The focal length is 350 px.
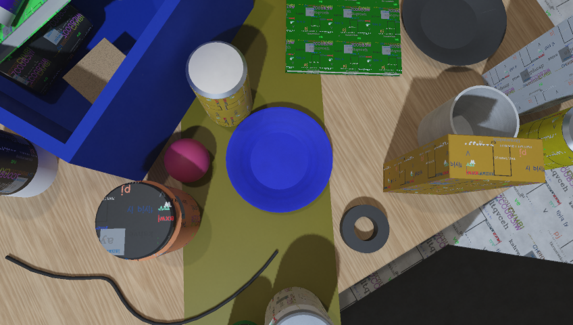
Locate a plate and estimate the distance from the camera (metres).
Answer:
[279, 159], 0.475 metres

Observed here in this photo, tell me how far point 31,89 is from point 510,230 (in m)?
1.521

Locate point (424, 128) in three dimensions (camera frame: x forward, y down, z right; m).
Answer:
(0.474, -0.046, 0.189)

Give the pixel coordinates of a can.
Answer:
(220, 82)

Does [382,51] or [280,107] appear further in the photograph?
[382,51]

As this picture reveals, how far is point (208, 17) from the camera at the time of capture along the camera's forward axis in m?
0.396

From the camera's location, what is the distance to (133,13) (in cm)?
49.9

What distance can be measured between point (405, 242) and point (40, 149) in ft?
1.618

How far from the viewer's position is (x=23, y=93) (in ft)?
1.553

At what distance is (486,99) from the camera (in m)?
0.436

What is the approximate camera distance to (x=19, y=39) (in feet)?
1.296

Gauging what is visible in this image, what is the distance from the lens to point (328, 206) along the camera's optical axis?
47.2 cm

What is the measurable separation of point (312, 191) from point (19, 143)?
35.5 centimetres

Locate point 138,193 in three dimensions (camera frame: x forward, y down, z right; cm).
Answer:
(34.2, 3.0, -14.6)

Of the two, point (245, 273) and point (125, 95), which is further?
point (245, 273)

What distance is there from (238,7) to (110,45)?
172mm

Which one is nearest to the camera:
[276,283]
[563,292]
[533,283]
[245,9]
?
[276,283]

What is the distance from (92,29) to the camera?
47.1 centimetres

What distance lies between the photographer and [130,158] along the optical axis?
0.400 metres
